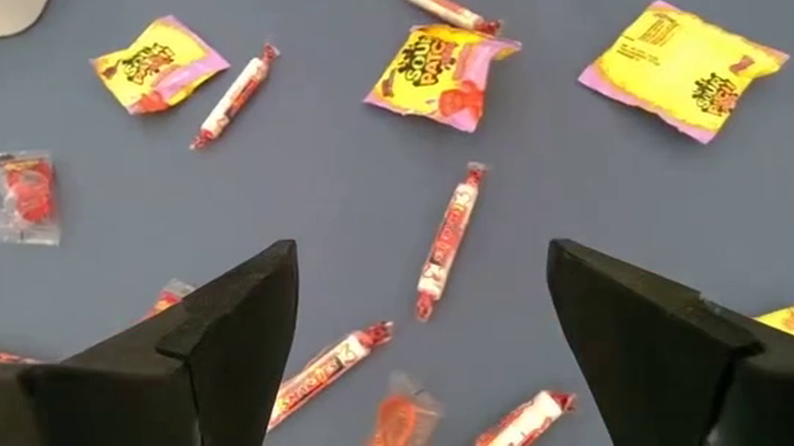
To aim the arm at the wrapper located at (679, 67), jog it 156 mm right and 29 mm up.
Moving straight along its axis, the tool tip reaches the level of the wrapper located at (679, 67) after 172 mm.
